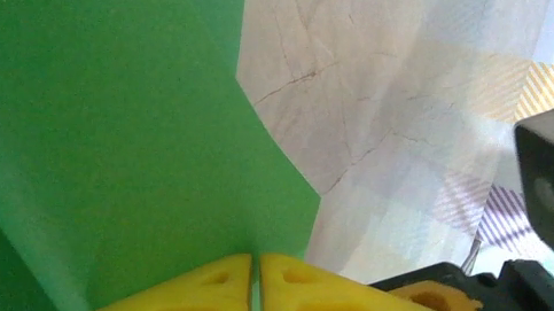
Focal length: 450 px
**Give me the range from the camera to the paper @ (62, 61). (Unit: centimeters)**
around 5.6 cm

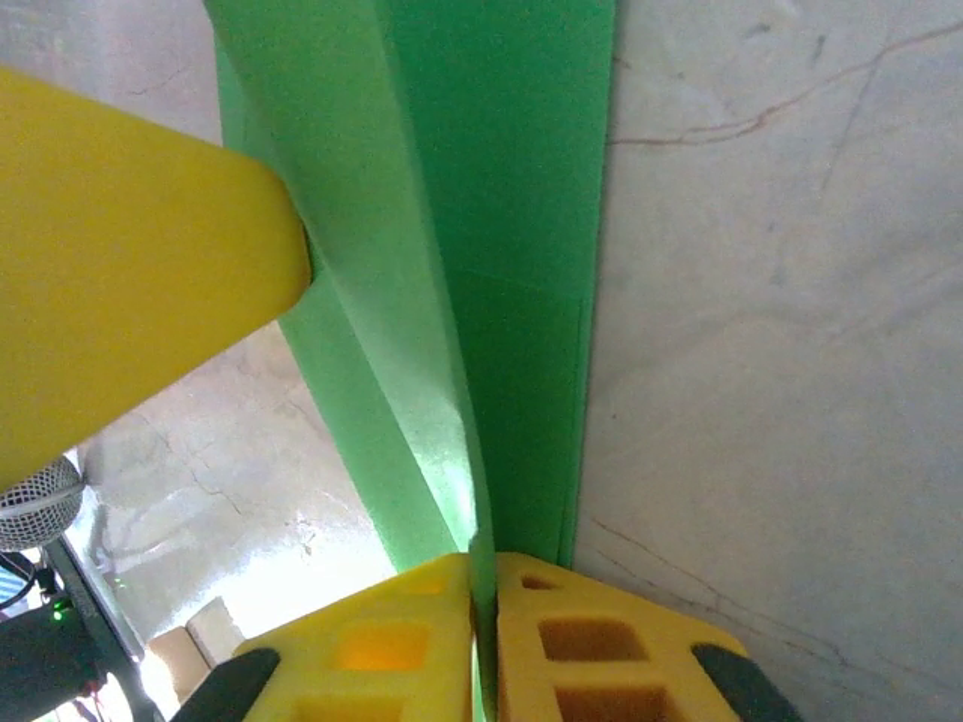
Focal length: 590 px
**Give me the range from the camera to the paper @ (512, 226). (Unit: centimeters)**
around 7.5 cm

